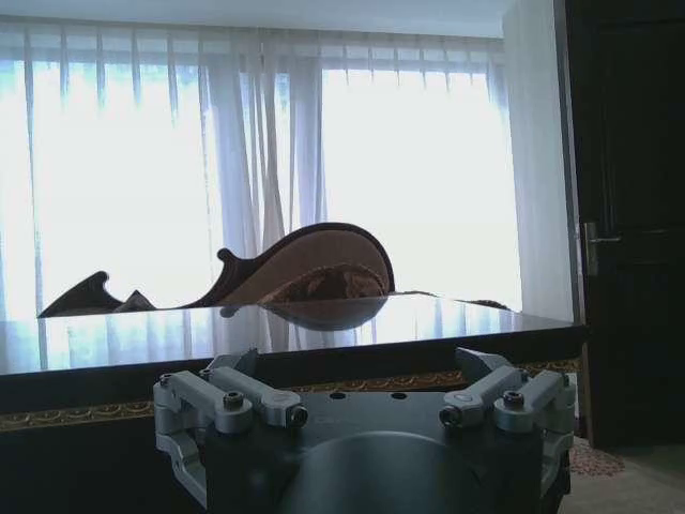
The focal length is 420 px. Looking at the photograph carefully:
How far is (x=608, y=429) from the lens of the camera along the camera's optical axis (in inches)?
70.78

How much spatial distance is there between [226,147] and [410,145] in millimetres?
1174

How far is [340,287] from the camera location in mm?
1738

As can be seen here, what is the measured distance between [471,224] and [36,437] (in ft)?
9.037

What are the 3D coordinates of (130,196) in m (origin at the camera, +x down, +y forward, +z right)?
(-0.372, 2.430, -1.215)

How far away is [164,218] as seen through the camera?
2.461 metres

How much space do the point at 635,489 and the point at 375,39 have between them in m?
2.712

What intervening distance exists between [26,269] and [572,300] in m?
2.863

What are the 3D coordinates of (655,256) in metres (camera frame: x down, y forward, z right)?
(-0.016, 1.780, 1.367)

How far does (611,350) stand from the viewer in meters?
1.793

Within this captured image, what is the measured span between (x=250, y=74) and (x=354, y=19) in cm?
69.9

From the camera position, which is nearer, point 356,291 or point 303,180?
point 356,291

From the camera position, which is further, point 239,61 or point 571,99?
point 239,61

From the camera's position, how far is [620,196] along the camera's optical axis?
1787 mm

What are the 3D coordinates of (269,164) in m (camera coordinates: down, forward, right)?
(-0.585, 2.554, -0.420)

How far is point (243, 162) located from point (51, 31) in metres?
1.292

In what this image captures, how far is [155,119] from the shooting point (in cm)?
246.6

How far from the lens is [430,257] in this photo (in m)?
2.742

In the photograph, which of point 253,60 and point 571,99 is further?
point 253,60

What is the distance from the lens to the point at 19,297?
2318mm

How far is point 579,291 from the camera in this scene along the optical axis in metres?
1.822
